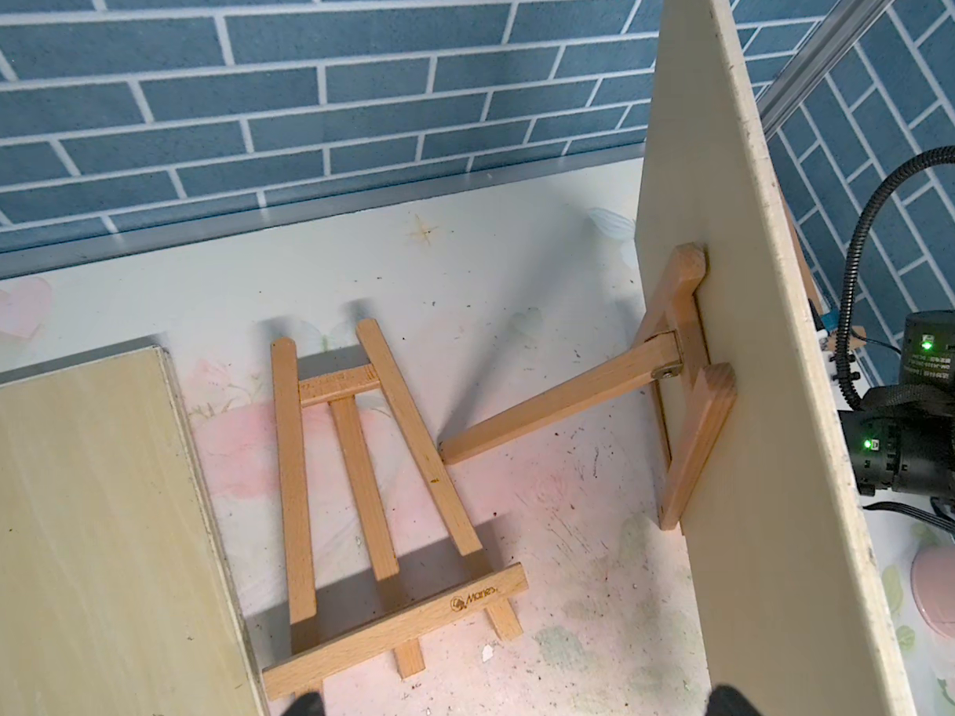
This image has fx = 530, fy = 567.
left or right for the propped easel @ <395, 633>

Hmm, left.

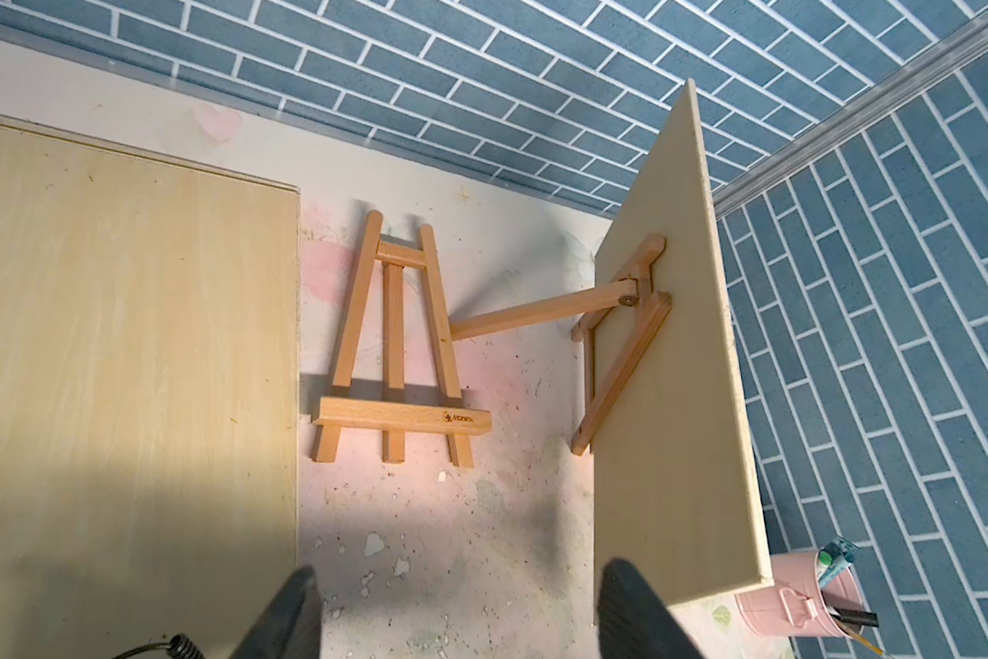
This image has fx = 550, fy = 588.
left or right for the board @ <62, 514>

Hmm, left.

